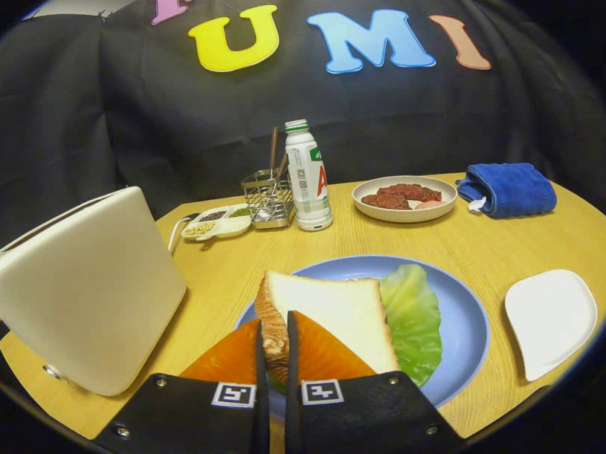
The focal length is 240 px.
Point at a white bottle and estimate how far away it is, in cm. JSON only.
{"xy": [306, 166], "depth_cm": 36.6}
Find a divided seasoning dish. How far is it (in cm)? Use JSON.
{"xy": [224, 222], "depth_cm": 48.9}
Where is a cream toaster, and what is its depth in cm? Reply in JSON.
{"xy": [81, 285], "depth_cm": 13.2}
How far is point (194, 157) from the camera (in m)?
0.738
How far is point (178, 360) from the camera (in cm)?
18.3
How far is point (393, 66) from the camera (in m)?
0.498
